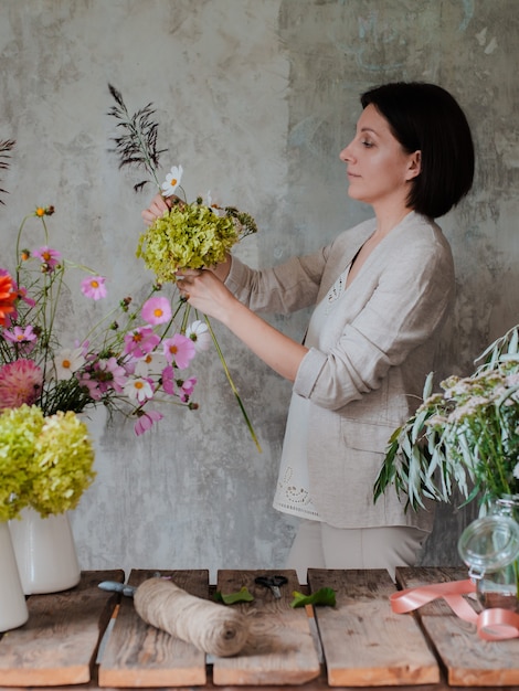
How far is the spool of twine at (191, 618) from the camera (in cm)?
152.9
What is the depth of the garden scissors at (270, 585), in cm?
189.7
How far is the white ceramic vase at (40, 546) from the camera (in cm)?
179.8
